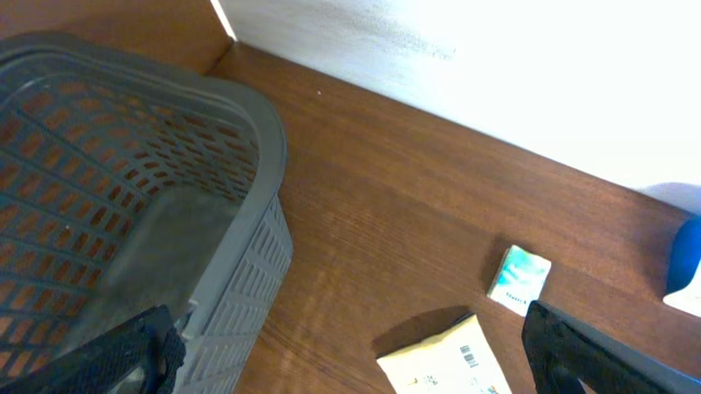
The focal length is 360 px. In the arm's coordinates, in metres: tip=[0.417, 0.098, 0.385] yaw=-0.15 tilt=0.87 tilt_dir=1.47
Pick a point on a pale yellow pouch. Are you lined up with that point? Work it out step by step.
Pale yellow pouch: pixel (449, 364)
Where the gripper would land if lowered vertically: (369, 345)
Offset right in the picture ≈ 0.096 m
Offset up in the picture ≈ -0.022 m
Picture right, in the arm's axes = (cos(yaw), sin(yaw)) = (cos(-0.15), sin(-0.15)) = (0.989, -0.149)
Picture up, in the arm's axes = (-sin(yaw), cos(yaw)) = (0.149, 0.989)
Move = offset right × picture right + offset up × picture up = 0.096 × (0.989, -0.149) + (-0.022) × (0.149, 0.989) = (0.092, -0.036) m
New position = tip + move = (0.417, 0.098) + (0.092, -0.036) = (0.509, 0.062) m
Length of the move = √(0.092² + (-0.036)²) = 0.099 m
Lined up (within 0.02 m)? 0.099 ≥ 0.02, so no
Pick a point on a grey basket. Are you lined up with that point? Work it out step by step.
Grey basket: pixel (142, 143)
Where the gripper would land if lowered vertically: (369, 345)
Offset right in the picture ≈ -0.270 m
Offset up in the picture ≈ 0.223 m
Picture right, in the arm's axes = (cos(yaw), sin(yaw)) = (cos(-0.15), sin(-0.15)) = (0.989, -0.149)
Picture up, in the arm's axes = (-sin(yaw), cos(yaw)) = (0.149, 0.989)
Move = offset right × picture right + offset up × picture up = -0.270 × (0.989, -0.149) + 0.223 × (0.149, 0.989) = (-0.234, 0.261) m
New position = tip + move = (0.417, 0.098) + (-0.234, 0.261) = (0.183, 0.359) m
Length of the move = √((-0.234)² + 0.261²) = 0.351 m
Lined up (within 0.02 m)? 0.351 ≥ 0.02, so no
